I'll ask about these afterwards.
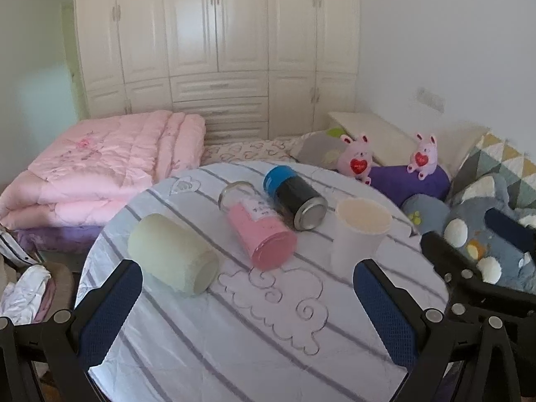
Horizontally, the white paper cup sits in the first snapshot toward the right.
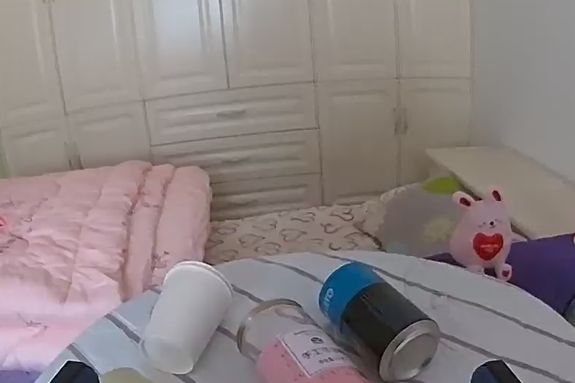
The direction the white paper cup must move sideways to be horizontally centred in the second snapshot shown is right.
